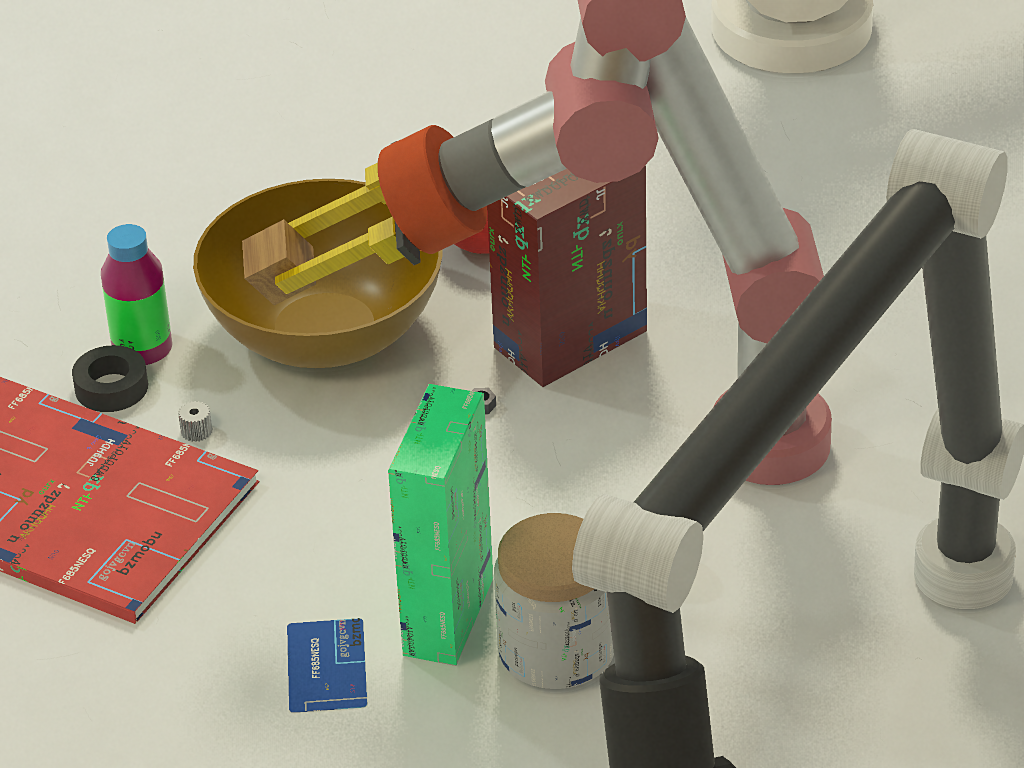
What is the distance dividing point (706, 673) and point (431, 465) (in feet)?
0.84

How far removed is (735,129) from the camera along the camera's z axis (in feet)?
7.20

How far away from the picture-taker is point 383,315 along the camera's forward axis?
8.292 ft

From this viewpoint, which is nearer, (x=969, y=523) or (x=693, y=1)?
(x=969, y=523)

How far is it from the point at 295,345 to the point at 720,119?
0.41 metres

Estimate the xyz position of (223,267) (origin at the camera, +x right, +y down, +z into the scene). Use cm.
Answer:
(-22.6, -9.1, 252.2)

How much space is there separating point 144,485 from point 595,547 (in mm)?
650

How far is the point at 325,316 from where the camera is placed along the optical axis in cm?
253.2

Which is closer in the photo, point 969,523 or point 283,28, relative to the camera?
point 969,523

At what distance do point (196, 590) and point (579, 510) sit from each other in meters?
0.29

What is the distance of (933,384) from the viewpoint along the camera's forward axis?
245.4cm

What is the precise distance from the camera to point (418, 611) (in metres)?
2.22

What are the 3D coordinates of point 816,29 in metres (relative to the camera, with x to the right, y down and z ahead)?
(0.260, -0.302, 2.750)

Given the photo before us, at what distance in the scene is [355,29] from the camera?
283.3cm

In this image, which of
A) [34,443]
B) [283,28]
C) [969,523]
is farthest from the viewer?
[283,28]

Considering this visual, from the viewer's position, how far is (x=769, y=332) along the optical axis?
228.2 cm

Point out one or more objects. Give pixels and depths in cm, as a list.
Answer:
- jar (548, 606): 217.2 cm
- block (274, 259): 222.1 cm

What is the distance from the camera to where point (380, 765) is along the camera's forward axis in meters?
2.18
